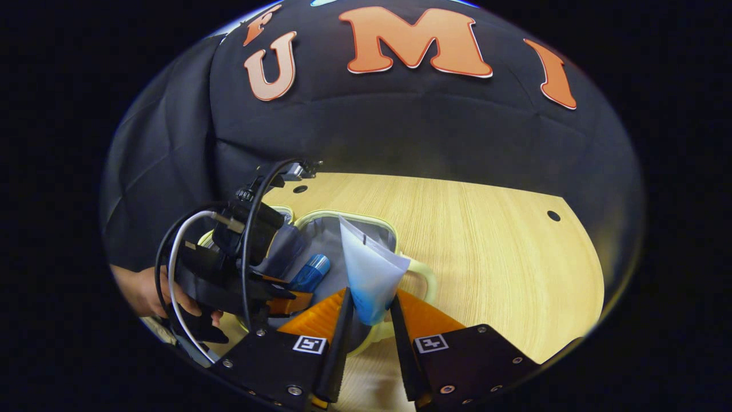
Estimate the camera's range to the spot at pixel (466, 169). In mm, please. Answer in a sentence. The spot at pixel (466, 169) lies at roughly 485 millimetres from the camera.
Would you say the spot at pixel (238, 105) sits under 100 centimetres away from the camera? Yes
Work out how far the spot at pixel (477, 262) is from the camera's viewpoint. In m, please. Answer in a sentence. The spot at pixel (477, 262) lies at roughly 0.305 metres from the camera.
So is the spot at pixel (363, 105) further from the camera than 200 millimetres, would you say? Yes
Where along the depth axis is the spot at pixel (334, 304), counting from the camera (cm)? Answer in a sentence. Relative to the camera, the spot at pixel (334, 304) sits at a depth of 11.2 centimetres.
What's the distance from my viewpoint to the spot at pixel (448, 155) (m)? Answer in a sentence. Seen from the camera, the spot at pixel (448, 155) lies at a depth of 0.471 metres.
